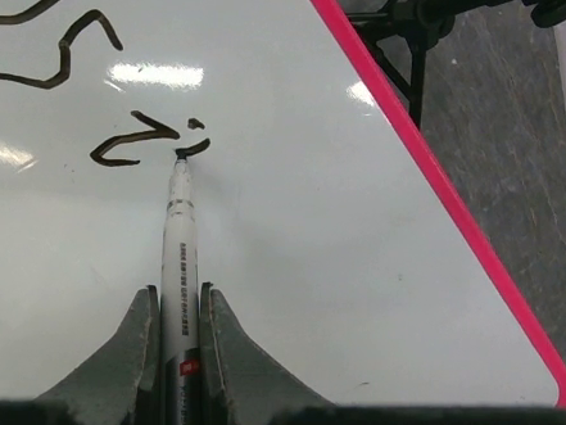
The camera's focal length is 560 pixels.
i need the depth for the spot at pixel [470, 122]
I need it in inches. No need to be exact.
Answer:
roughly 20 inches
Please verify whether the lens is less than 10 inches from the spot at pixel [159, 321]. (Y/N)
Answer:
Y
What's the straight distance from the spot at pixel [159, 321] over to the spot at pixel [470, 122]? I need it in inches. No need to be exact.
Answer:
roughly 17 inches
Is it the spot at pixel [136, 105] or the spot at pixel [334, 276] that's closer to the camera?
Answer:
the spot at pixel [136, 105]
